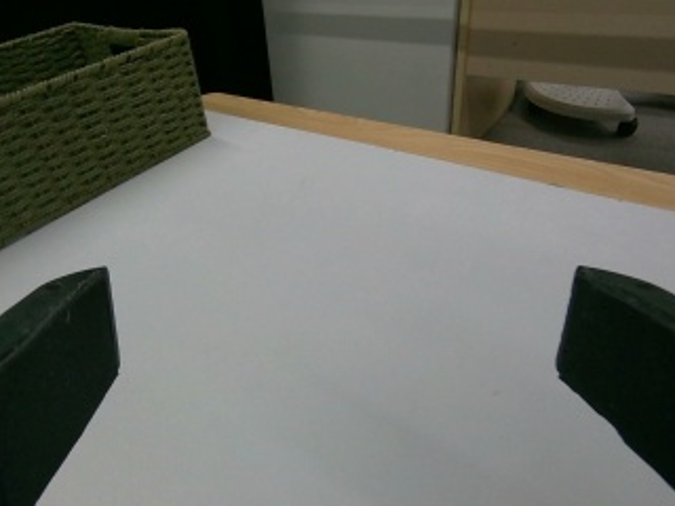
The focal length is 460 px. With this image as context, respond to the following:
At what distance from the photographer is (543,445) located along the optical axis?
228 mm

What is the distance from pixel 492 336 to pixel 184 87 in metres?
0.413

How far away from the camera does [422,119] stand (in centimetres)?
158.6

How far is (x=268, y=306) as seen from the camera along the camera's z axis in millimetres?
314

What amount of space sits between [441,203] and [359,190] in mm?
74

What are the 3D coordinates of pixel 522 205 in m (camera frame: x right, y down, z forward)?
(0.147, -0.038, 0.384)

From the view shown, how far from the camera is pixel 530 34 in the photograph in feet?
4.258

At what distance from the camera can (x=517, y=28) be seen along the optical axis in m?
1.306

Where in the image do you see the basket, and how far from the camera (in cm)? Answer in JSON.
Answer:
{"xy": [28, 117], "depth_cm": 37.6}

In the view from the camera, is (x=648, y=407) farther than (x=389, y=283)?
No

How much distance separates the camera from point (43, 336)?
0.218 ft

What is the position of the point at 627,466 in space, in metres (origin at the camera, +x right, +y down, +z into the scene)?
(0.130, 0.097, 0.218)

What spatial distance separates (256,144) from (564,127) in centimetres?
161.2

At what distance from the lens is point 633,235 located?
34.4cm

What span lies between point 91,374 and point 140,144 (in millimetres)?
449

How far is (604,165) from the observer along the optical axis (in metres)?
0.453

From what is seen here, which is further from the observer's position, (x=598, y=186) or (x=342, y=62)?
(x=342, y=62)

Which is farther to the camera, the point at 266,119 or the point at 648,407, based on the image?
the point at 266,119
